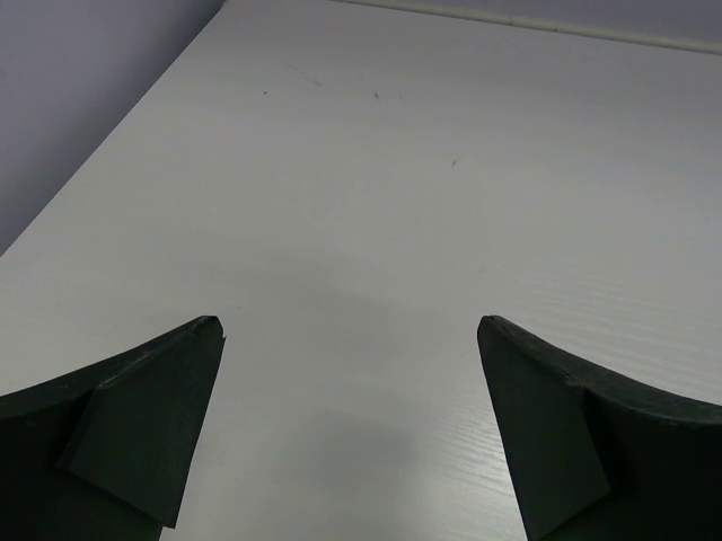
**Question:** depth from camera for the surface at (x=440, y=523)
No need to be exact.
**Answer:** Estimated at 0.19 m.

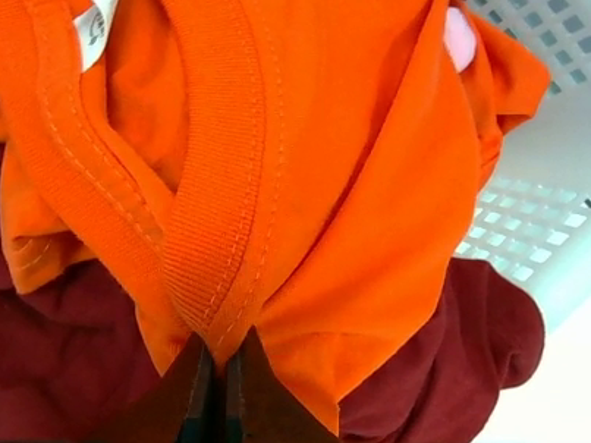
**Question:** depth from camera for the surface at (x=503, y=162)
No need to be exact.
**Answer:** Estimated at 0.31 m.

